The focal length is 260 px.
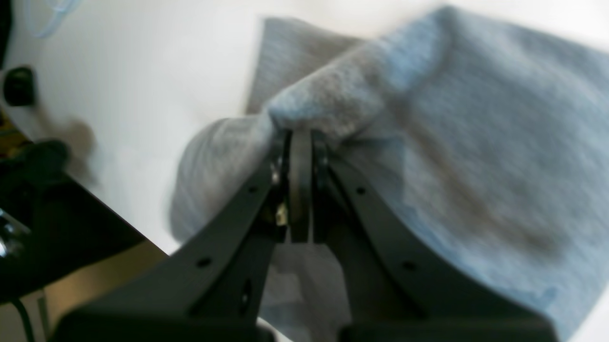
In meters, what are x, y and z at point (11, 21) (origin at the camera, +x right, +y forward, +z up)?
(-0.397, 0.340, 0.203)

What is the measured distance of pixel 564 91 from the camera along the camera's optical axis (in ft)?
0.351

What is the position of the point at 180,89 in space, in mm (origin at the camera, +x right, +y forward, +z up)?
(-109, 227, 72)

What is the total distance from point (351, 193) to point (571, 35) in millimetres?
126

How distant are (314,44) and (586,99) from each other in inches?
5.37

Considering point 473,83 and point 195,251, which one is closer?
point 195,251

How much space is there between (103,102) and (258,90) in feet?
0.679

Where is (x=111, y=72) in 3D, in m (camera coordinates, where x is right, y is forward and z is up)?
(-0.198, 0.265, 0.101)

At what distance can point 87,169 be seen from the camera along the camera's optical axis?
328 mm

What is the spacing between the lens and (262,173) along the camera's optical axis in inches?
3.75

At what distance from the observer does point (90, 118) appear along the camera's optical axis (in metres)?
0.300

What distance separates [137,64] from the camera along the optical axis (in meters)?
0.244

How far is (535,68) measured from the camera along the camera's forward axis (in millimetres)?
110

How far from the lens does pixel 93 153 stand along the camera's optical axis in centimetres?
31.1

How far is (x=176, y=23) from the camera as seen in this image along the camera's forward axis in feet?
0.702

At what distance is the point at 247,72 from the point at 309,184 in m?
0.134

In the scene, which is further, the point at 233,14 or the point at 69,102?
the point at 69,102

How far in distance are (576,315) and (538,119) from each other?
89 millimetres

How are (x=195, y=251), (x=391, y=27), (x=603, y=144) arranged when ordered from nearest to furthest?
(x=195, y=251) → (x=603, y=144) → (x=391, y=27)

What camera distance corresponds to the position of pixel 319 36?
164 mm

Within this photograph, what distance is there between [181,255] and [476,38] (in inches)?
5.64

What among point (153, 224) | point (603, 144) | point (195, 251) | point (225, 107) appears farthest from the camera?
point (153, 224)
